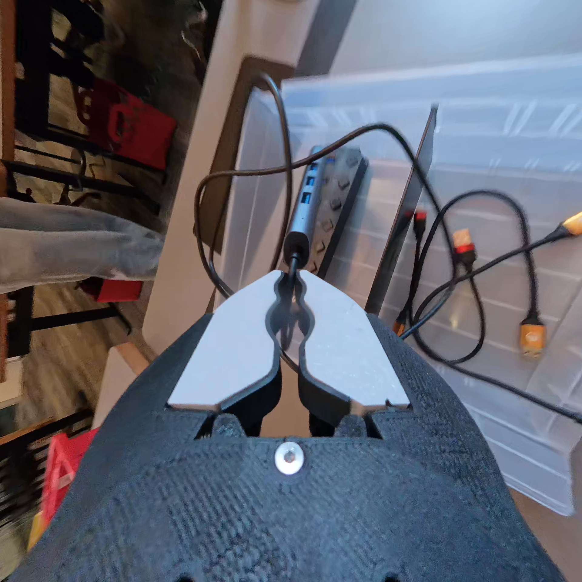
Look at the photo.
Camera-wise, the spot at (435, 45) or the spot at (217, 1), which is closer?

the spot at (435, 45)

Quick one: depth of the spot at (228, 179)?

roughly 35.7 centimetres

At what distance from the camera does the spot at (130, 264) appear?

roughly 114.8 centimetres

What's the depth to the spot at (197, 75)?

roughly 130.7 centimetres

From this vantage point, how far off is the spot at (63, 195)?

roughly 201.1 centimetres

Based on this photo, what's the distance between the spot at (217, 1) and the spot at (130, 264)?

roughly 125.2 centimetres

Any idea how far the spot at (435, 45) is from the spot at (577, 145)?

roughly 14.8 centimetres

